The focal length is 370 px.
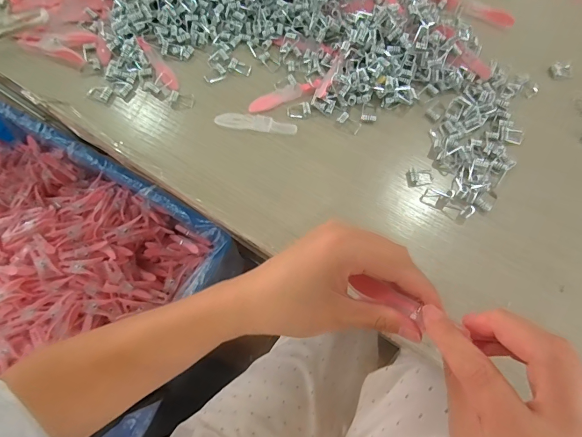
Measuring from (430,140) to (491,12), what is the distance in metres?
0.185

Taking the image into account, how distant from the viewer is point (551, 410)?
0.513 ft

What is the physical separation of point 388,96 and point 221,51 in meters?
0.180

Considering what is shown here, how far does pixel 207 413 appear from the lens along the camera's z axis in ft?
1.563

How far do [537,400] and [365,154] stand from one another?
0.238 meters

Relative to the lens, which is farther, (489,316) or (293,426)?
(293,426)

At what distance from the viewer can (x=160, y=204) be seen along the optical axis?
70.2cm

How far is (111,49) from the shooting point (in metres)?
0.382

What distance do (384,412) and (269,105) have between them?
0.325 metres

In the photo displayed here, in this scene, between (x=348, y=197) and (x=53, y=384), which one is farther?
(x=348, y=197)

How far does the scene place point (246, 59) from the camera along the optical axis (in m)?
0.387

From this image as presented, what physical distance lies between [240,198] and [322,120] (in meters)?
0.113

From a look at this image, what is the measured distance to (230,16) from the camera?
39.7cm

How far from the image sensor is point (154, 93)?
14.55 inches

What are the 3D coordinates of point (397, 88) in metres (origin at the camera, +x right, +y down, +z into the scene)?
(0.104, -0.127, 0.360)

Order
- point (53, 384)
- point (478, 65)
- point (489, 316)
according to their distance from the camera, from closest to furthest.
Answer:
1. point (489, 316)
2. point (53, 384)
3. point (478, 65)

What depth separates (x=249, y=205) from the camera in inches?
13.16

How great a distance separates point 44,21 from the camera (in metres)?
0.394

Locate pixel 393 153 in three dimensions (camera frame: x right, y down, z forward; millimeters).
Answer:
(98, -62, 349)

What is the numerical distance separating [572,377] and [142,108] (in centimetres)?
38.2

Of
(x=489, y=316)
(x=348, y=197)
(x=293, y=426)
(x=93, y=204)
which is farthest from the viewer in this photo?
(x=93, y=204)

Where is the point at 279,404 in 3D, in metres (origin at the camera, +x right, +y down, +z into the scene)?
(-0.015, 0.233, 0.462)
